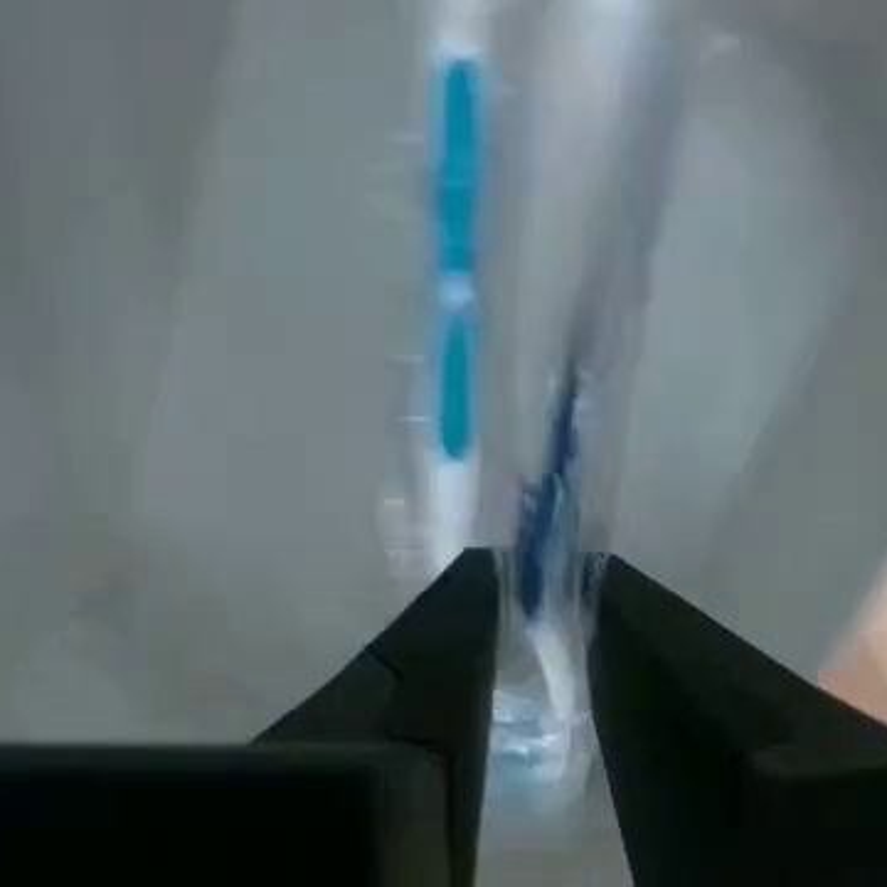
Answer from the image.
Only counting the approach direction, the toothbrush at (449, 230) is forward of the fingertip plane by 65 mm.
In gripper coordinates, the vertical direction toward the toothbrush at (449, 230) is up.
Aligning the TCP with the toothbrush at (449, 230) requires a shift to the left.
